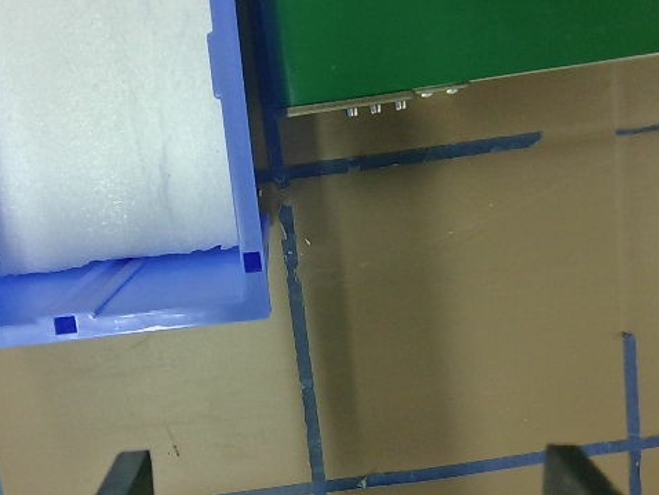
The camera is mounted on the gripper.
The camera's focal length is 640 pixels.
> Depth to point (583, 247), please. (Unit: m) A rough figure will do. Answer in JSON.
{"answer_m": 0.47}
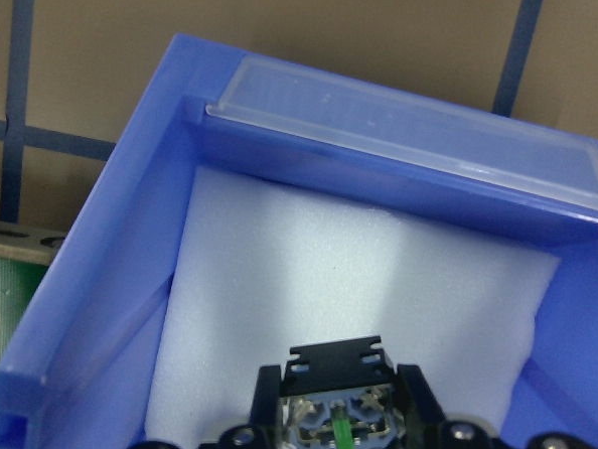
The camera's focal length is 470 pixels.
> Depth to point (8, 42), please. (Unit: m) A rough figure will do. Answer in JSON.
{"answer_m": 0.23}
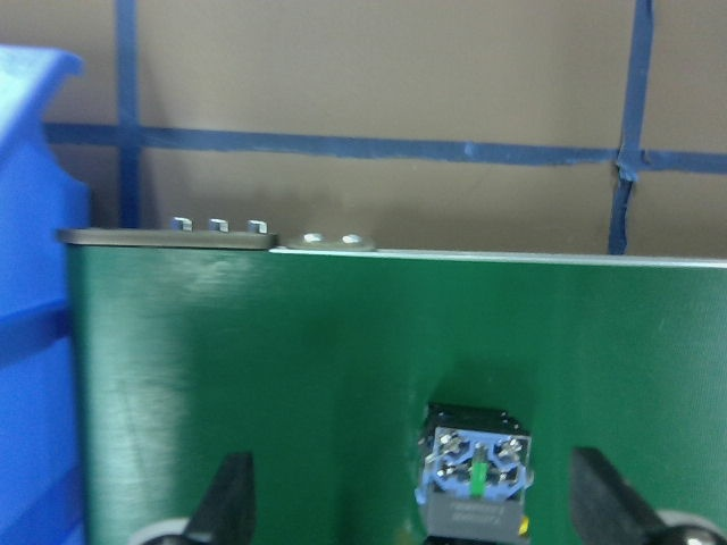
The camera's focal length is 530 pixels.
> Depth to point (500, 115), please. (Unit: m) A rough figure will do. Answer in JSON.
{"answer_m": 0.26}
